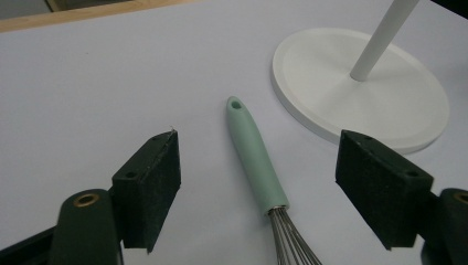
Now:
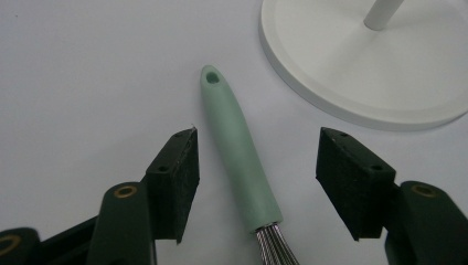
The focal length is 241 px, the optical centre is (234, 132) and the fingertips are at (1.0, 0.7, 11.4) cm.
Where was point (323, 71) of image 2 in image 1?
[321, 107]
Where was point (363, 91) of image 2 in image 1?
[351, 123]
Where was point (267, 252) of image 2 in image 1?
[282, 236]
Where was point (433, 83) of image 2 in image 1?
[404, 120]
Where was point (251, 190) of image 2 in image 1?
[265, 181]
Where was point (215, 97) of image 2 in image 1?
[239, 119]
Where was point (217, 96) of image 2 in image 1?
[241, 118]
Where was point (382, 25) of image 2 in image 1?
[364, 77]
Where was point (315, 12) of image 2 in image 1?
[313, 65]
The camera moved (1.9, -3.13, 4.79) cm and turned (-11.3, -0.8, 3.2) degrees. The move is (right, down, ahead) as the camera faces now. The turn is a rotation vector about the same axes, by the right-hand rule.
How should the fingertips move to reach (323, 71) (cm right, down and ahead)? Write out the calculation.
Same point in image 1: (321, 107)
Lens distortion: small
Corrected for the turn = (321, 107) rotated by (11.3, 0.8, -3.2) degrees = (326, 52)
Parallax in y = 52 − 71 = -19 px
Pixels from centre = 52 − 132 = -80 px
Depth = (focal length × move down − pixels from centre × move ahead) ÷ parallax = (241 × (-3.13) − (-80) × 4.79) ÷ (-19) = (-754.33 − (-383.2)) ÷ (-19) = -371.13 ÷ (-19) = 19.5 cm
Right of the camera = (x − centre x) × depth ÷ focal length = (323 − 234) × 19.5 ÷ 241 = 7.2 cm
Down from the camera = (y − centre y) × depth ÷ focal length = (71 − 132) × 19.5 ÷ 241 = -4.9 cm
Offset = (right, down, depth) − fingertips = (7.2, -4.9, 19.5) − (1.0, 0.7, 11.4) = (6.2, -5.6, 8.1) cm
Is that point where the fingertips would close? no
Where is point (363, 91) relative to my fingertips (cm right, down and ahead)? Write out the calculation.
Same point in image 1: (351, 123)
Lens distortion: small
Corrected for the turn = (351, 123) rotated by (11.3, 0.8, -3.2) degrees = (357, 67)
Parallax in y = 67 − 91 = -24 px
Pixels from centre = 67 − 132 = -65 px
Depth = (focal length × move down − pixels from centre × move ahead) ÷ parallax = (241 × (-3.13) − (-65) × 4.79) ÷ (-24) = (-754.33 − (-311.35)) ÷ (-24) = -442.98 ÷ (-24) = 18.5 cm
Right of the camera = (x − centre x) × depth ÷ focal length = (363 − 234) × 18.5 ÷ 241 = 9.9 cm
Down from the camera = (y − centre y) × depth ÷ focal length = (91 − 132) × 18.5 ÷ 241 = -3.1 cm
Offset = (right, down, depth) − fingertips = (9.9, -3.1, 18.5) − (1.0, 0.7, 11.4) = (8.9, -3.8, 7.1) cm
Is that point where the fingertips would close? no
